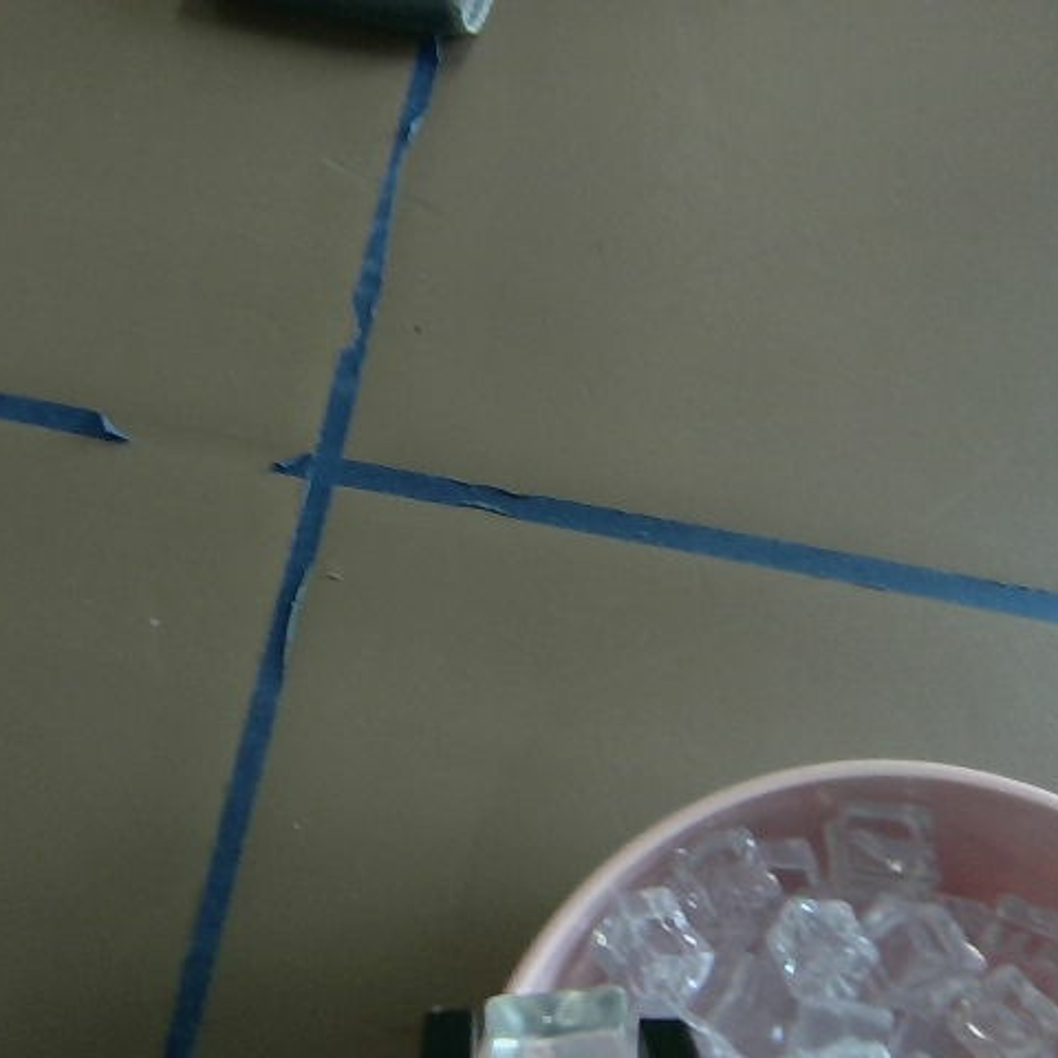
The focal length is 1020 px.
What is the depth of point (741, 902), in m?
0.271
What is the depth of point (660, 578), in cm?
34.7
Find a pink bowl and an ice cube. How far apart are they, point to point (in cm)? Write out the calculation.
Pink bowl: at (1012, 836), depth ≈ 25.3 cm
Ice cube: at (880, 847), depth ≈ 26.6 cm
Gap in the image plane ≈ 2.9 cm
Depth gap = 26.6 - 25.3 = 1.3 cm
Total distance = √(gap in the image plane² + depth gap²) = √(2.9² + 1.3²) = 3.2 cm
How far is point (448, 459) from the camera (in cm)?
36.2
